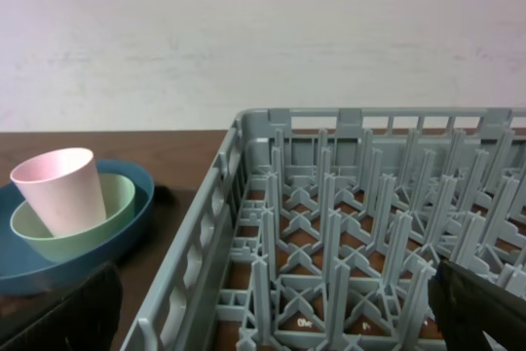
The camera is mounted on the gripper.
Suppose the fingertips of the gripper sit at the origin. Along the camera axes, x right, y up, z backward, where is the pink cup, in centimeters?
(-20.0, 2.9, -19.8)
